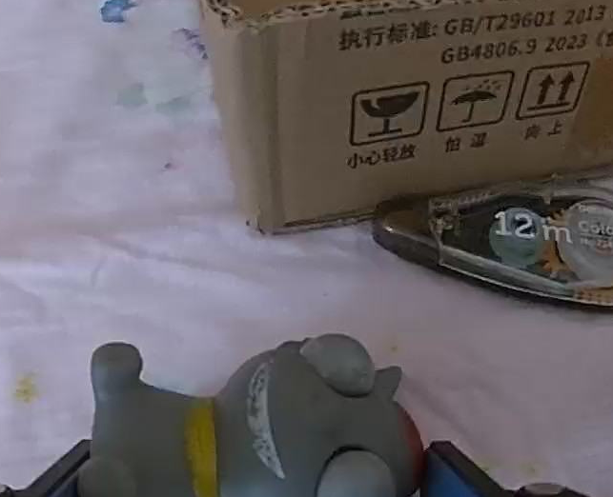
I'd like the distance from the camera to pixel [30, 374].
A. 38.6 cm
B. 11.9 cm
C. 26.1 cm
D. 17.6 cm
D. 17.6 cm
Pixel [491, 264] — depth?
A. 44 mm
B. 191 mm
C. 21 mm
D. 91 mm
B. 191 mm
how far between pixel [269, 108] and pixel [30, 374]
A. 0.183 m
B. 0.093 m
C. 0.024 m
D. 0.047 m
B. 0.093 m
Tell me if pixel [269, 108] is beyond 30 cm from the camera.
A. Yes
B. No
B. No
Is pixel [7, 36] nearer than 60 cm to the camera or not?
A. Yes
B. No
A. Yes
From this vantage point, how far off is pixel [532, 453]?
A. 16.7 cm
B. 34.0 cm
A. 16.7 cm
